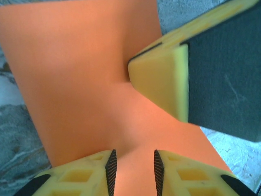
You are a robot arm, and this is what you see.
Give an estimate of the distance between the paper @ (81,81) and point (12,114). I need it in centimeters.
3.1 cm
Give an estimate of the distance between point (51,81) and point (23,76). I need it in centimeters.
1.1 cm
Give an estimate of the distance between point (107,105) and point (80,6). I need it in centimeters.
5.0 cm
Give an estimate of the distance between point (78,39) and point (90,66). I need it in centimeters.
1.4 cm
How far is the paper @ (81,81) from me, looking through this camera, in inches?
3.1 in
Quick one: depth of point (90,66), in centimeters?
8.1 cm
